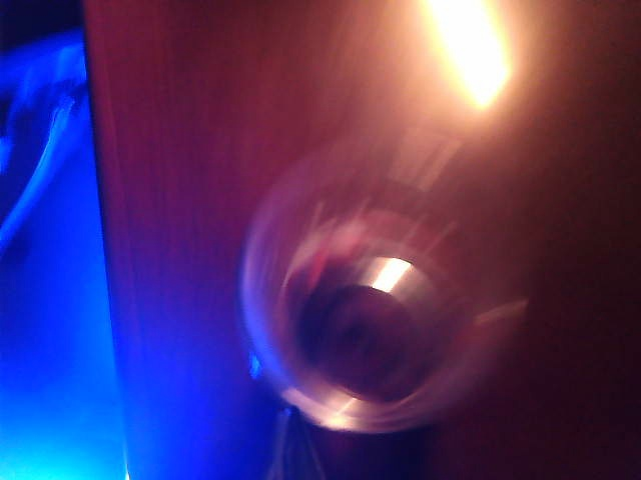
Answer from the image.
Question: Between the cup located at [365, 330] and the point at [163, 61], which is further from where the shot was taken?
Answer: point at [163, 61]

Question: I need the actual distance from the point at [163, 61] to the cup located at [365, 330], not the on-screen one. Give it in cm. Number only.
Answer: 20.8

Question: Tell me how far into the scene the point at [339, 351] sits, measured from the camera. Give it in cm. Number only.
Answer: 20.8

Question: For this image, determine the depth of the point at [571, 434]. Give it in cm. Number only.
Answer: 20.1

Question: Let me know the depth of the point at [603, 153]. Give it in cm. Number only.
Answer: 24.4

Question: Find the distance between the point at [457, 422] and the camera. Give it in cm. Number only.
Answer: 20.5

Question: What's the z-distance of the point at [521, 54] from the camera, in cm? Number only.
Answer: 26.8

